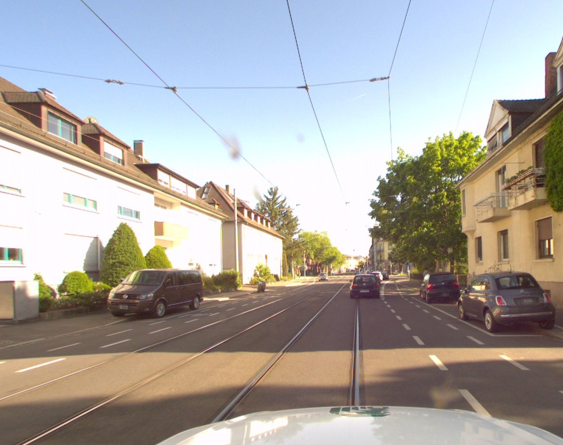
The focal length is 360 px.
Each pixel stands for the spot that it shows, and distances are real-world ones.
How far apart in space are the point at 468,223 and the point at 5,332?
21181mm

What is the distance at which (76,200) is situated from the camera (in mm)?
22328

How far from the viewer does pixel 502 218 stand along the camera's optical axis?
1597cm

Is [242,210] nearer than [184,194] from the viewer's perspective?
No

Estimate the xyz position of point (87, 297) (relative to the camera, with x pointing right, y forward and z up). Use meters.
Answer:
(-7.81, 16.65, -3.17)

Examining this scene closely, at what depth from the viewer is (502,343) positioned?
6623 millimetres

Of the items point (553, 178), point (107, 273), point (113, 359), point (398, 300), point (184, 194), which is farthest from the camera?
point (184, 194)

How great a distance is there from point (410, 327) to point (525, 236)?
334 inches

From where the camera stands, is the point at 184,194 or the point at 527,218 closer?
the point at 527,218

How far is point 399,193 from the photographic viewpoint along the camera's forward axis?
2552 centimetres

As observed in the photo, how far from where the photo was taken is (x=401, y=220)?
25.3 m

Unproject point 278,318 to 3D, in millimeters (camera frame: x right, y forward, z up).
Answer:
(-28, 12425, -3253)

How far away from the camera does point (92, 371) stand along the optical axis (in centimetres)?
656

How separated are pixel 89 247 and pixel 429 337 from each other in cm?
1798

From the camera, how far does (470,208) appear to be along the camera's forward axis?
20.2 metres

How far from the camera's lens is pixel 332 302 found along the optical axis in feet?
57.4

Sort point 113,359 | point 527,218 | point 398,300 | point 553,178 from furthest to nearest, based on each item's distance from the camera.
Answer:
point 398,300 > point 527,218 > point 553,178 > point 113,359

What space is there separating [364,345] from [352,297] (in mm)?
13121

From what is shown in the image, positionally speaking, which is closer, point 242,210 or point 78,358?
point 78,358

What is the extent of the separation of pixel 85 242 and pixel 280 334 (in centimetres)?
1466

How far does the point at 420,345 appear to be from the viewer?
678cm

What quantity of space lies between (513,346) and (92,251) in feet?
65.3

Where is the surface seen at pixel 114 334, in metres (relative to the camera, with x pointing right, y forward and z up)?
(-4.75, 11.52, -3.30)
